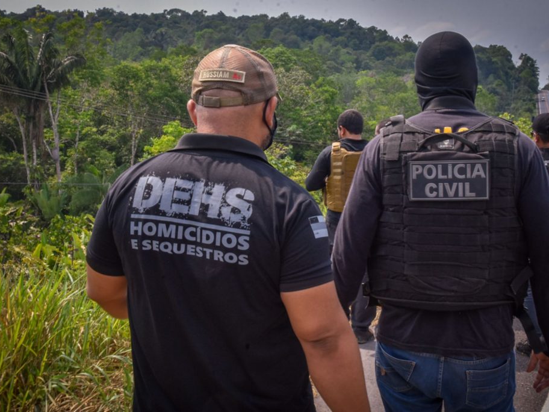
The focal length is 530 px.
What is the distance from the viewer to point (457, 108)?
2.10 m

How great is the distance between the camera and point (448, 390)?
189cm

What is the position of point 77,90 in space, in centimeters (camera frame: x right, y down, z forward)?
(-1845, -1082, 4957)

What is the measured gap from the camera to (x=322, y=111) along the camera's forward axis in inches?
2095

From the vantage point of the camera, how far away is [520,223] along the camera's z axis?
76.4 inches

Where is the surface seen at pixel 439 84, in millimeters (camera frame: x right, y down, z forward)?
(672, -496, 2134)

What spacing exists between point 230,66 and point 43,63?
45634 millimetres

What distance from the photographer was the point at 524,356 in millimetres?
4218

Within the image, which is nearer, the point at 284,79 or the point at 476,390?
the point at 476,390

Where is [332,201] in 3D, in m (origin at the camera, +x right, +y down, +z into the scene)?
(0.51, -0.04, 4.66)

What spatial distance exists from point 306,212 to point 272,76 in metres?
0.49

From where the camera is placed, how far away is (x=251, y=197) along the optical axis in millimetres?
1480

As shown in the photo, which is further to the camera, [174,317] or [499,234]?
[499,234]

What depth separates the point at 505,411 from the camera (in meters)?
1.93

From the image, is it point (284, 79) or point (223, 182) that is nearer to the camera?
point (223, 182)

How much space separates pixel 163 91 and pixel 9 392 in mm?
49232

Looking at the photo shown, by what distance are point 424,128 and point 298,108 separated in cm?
4822

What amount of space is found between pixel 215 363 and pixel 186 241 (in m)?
0.36

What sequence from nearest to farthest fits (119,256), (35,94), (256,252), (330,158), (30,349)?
(256,252), (119,256), (30,349), (330,158), (35,94)

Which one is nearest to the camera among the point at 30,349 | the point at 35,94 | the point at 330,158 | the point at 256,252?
the point at 256,252

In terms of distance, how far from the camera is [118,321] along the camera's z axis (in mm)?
3517

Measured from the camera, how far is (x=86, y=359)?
311 centimetres

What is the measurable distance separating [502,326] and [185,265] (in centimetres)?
120
